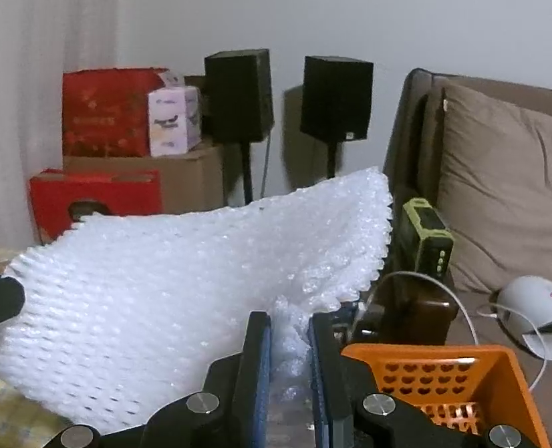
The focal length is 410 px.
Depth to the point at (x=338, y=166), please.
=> The camera is 1.297 m from the point at (x=338, y=166).
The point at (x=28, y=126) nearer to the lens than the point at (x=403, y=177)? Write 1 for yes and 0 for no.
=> 1
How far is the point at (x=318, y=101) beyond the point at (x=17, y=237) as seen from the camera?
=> Estimated 0.311 m.
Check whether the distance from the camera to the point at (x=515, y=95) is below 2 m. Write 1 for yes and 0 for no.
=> 1
